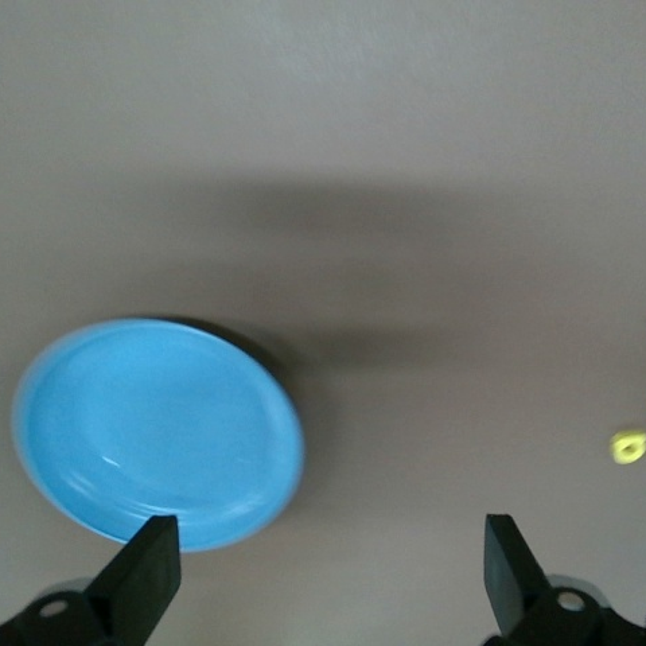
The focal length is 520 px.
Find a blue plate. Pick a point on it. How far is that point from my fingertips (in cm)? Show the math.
Where the fingertips would meet: at (333, 526), depth ≈ 16.4 cm
Blue plate: at (144, 417), depth ≈ 39.0 cm
Forward = object depth - fingertip depth = 39.0 - 16.4 = 22.6 cm
Right of the fingertips ≈ -15.6 cm
Down from the fingertips ≈ 0.5 cm
Straight-line distance = √(forward² + right² + down²) = √(22.6² + (-15.6)² + 0.5²) = 27.5 cm
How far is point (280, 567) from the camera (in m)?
0.46
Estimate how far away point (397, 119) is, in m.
0.32
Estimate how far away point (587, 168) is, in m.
0.34
